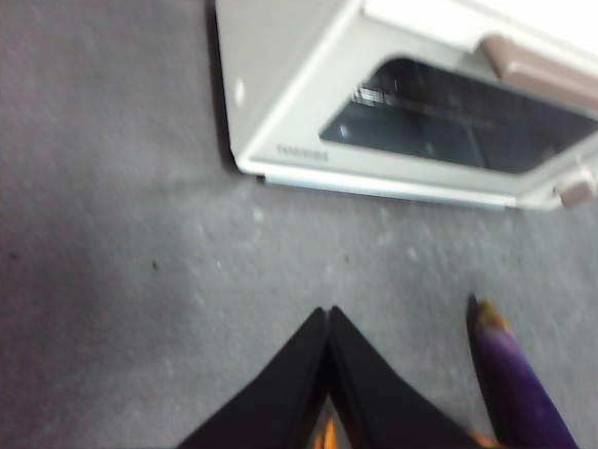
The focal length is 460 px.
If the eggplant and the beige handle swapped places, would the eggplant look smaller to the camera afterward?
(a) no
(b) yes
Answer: a
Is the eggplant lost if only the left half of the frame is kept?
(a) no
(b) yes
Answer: b
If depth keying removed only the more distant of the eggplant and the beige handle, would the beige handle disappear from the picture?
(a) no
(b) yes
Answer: a
